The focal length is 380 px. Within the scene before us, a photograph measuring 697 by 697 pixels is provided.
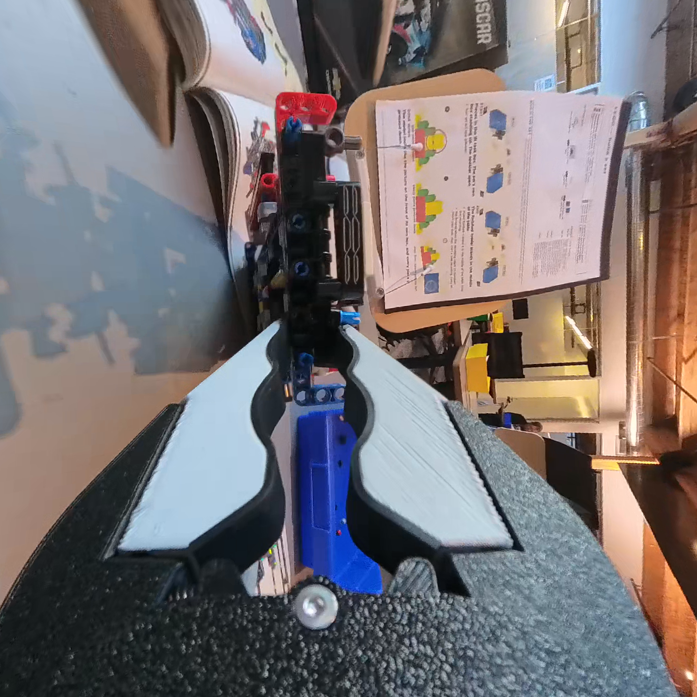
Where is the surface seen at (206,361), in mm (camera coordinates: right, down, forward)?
(-129, 13, 332)

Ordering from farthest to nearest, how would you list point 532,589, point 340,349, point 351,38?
1. point 351,38
2. point 340,349
3. point 532,589

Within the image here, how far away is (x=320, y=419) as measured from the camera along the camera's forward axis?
443mm

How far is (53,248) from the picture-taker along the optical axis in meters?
0.22

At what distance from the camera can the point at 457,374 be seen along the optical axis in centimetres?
184.5

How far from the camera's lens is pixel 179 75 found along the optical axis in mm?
329

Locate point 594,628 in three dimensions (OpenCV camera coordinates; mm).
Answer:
(34, 40, 54)

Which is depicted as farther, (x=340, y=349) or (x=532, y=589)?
(x=340, y=349)

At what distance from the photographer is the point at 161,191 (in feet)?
0.98

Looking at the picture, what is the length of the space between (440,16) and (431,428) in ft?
2.18

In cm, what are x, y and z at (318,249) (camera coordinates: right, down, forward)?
(-1.1, -3.4, 13.6)

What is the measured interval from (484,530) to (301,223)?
0.363ft

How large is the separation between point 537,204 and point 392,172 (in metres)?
0.24

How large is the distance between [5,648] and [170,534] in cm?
2.3

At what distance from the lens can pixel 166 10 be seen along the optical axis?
30.9 centimetres

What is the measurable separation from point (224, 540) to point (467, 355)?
2143mm

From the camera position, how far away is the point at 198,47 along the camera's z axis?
31.2 cm

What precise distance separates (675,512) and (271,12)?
6977mm

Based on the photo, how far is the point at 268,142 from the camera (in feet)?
1.28

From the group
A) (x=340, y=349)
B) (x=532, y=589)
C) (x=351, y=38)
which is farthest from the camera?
(x=351, y=38)

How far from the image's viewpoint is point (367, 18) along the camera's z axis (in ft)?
0.40
